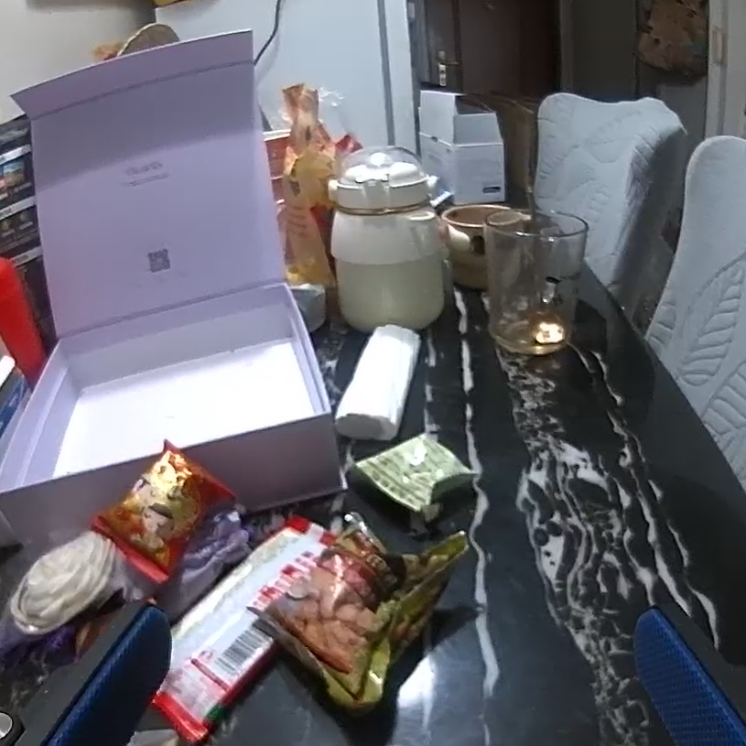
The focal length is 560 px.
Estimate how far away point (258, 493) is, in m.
0.331
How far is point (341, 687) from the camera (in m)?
0.206
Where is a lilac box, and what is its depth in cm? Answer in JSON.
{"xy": [183, 336], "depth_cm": 47.9}
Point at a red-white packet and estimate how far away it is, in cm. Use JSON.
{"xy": [219, 645], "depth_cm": 25.0}
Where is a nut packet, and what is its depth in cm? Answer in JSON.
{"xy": [152, 525], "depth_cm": 25.5}
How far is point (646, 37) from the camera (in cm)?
170.2
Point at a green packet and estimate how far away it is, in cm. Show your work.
Position in the image: (416, 471)
Edges: (392, 500), (438, 441)
Span in pixels = sqrt((438 - 392)**2 + (500 - 441)**2) = 75 px
Actual span ~ 4.6 cm
Distance from the camera = focal length * actual span / span in pixels = 560 * 4.6 / 75 = 34.3 cm
